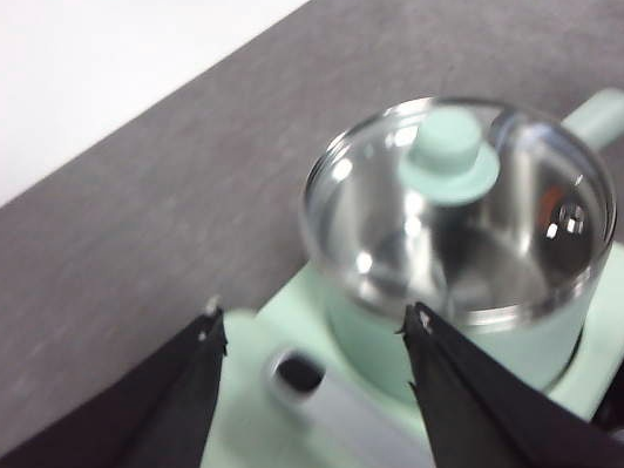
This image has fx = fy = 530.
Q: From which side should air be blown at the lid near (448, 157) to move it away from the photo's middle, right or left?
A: Left
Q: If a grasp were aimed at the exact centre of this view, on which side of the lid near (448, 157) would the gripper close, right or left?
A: Left
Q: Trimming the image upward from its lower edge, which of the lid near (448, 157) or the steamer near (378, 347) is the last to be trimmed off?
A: The lid
